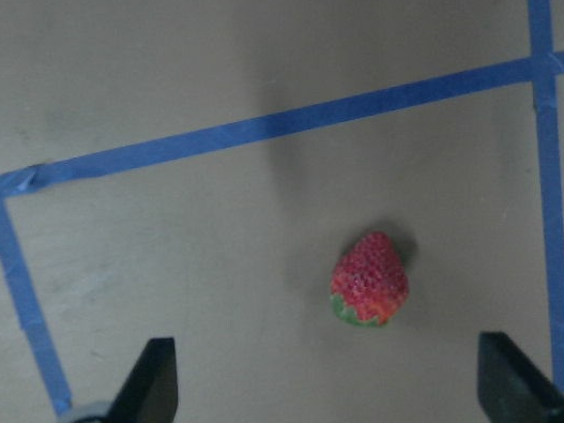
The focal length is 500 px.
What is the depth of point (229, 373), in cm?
22.9
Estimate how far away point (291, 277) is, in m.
0.221
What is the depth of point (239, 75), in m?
0.198
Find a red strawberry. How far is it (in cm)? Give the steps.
Location: (368, 286)
Opposite edges: (340, 317), (396, 253)
Apparent span = √((396 − 340)² + (317 − 253)²) = 85 px
Physical span ≈ 3.5 cm
Depth = focal length × physical span / apparent span = 500 × 3.5 / 85 = 20.6 cm
